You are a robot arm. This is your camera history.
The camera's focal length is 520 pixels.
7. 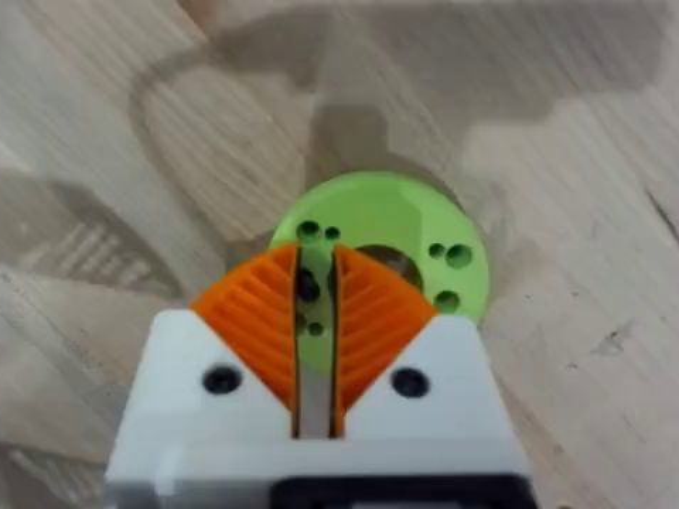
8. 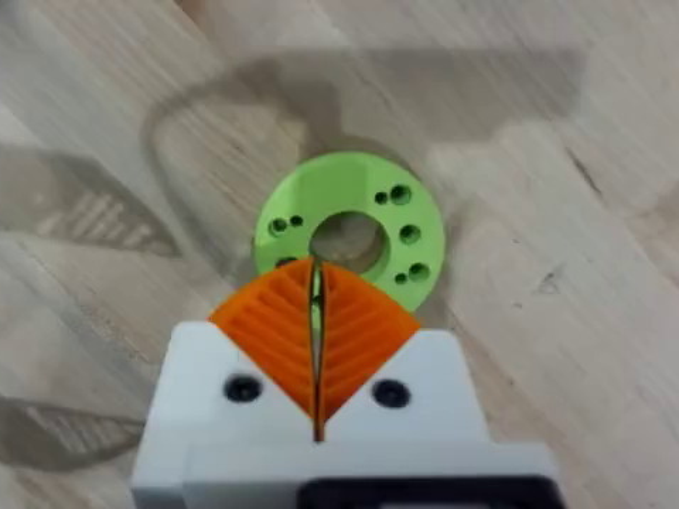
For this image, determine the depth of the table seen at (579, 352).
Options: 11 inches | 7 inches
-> 11 inches
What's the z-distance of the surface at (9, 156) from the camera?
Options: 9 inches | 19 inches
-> 9 inches
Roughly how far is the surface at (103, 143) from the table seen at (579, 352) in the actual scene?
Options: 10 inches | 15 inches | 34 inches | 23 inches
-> 10 inches
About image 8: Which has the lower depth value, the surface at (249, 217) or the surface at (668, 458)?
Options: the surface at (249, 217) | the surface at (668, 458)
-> the surface at (249, 217)
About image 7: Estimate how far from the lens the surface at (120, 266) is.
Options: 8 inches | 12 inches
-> 8 inches
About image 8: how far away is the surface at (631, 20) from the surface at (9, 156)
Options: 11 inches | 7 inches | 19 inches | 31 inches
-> 11 inches
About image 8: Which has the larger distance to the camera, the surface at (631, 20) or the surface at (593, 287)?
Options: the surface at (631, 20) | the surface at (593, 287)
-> the surface at (593, 287)
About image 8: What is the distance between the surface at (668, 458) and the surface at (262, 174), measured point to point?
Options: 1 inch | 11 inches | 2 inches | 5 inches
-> 11 inches
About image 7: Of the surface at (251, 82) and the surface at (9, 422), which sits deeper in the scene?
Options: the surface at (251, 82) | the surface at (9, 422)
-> the surface at (9, 422)
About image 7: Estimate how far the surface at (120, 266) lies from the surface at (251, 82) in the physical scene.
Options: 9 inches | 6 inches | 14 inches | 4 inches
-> 4 inches
